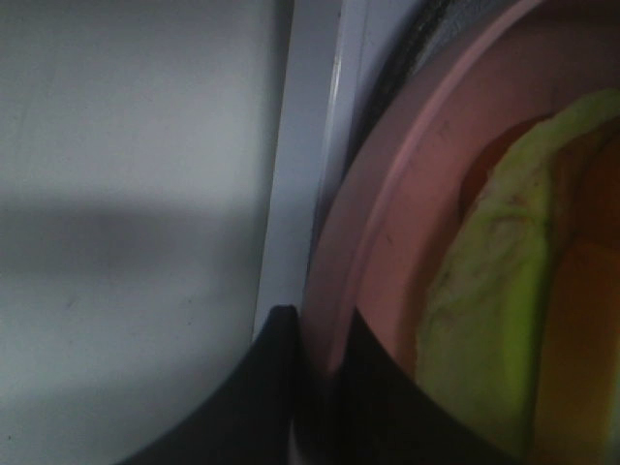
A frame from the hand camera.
In camera coordinates, the sandwich at (494, 321) has a depth of 13.1 centimetres.
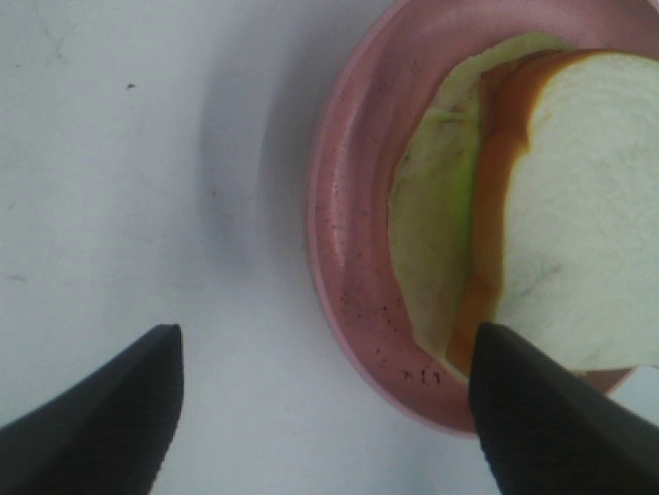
In camera coordinates, the sandwich at (525, 228) has a depth of 19.5 centimetres.
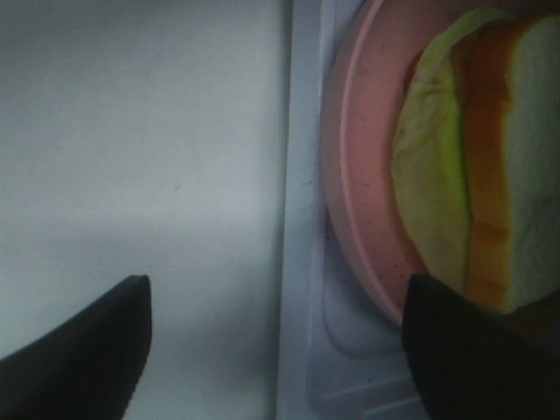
In camera coordinates, the sandwich at (472, 175) has a depth of 19.3 centimetres.
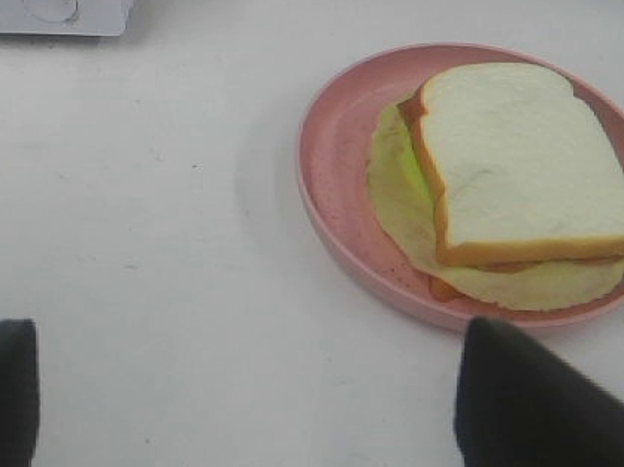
In camera coordinates, the salmon-pink round plate at (335, 172) has a depth of 45.2 centimetres.
